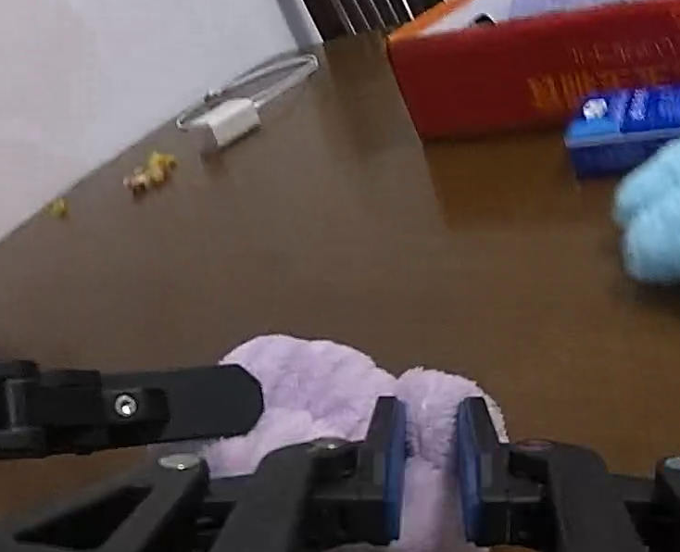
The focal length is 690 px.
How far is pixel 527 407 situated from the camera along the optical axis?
20.9 centimetres

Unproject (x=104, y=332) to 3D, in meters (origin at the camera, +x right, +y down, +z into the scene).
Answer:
(-0.138, 0.033, 0.386)

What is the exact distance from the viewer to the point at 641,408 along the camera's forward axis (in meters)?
0.188

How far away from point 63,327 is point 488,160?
0.926 feet

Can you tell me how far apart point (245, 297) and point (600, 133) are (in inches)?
7.60

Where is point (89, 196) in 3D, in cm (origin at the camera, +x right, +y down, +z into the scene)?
(-26.6, -8.1, 69.3)

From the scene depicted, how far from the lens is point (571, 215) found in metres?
0.297

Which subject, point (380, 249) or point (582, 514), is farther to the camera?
point (380, 249)

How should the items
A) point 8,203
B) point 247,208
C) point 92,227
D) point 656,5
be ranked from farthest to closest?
point 8,203 → point 92,227 → point 247,208 → point 656,5

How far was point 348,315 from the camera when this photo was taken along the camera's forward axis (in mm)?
299

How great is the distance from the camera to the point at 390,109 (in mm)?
543

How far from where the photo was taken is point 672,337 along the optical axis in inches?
8.15

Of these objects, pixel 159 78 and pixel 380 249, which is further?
pixel 159 78

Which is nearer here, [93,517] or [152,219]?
[93,517]

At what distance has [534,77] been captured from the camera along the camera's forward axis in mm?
370

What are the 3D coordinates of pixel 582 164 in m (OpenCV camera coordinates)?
(0.116, -0.054, 0.315)

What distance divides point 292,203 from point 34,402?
13.04 inches

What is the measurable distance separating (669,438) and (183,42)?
0.867 metres

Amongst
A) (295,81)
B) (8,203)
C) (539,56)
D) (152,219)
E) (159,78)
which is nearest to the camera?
(539,56)

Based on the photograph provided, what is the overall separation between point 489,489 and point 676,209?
15.4cm

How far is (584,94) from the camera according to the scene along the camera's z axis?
14.18 inches

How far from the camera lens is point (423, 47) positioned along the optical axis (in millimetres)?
396

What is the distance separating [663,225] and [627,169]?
10.3 centimetres
